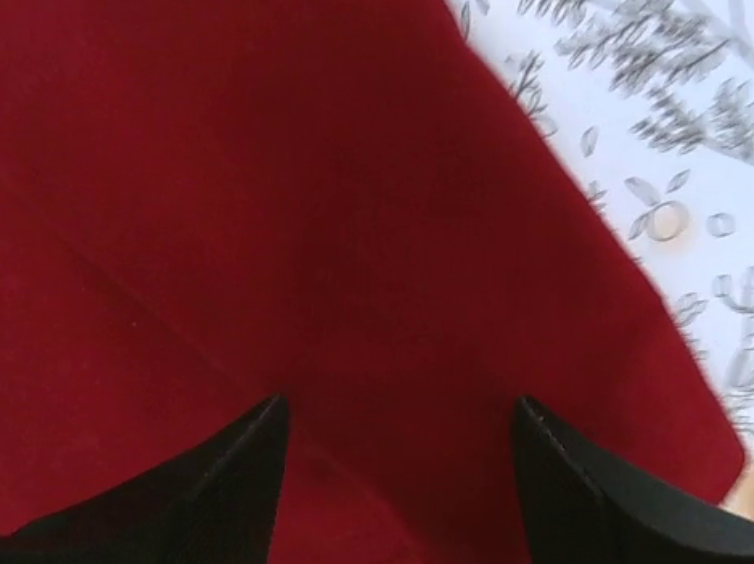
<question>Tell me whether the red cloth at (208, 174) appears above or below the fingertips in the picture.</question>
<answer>Above.</answer>
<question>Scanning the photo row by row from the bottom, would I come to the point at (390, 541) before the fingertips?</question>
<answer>Yes.</answer>
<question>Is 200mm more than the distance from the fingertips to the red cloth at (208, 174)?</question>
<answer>Yes.</answer>
